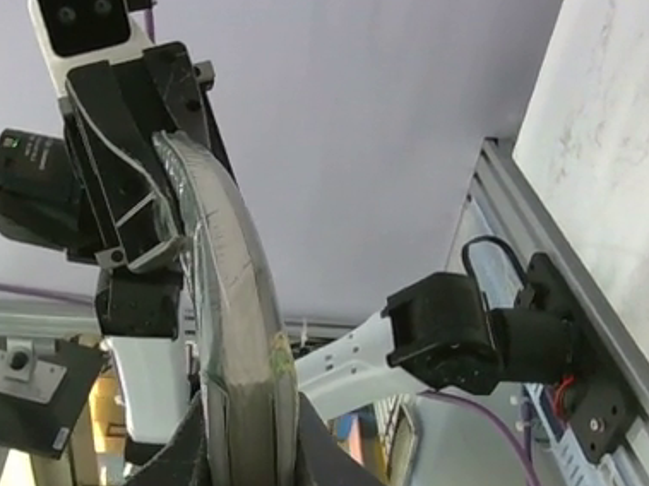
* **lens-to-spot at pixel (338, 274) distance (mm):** 904
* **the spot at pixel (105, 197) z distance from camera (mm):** 318
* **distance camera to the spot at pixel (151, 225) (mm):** 312
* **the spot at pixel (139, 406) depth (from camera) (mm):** 549
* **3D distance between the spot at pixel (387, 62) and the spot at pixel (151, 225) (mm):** 500
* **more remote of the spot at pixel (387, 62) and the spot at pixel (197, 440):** spot at pixel (387, 62)
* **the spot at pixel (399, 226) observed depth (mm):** 872
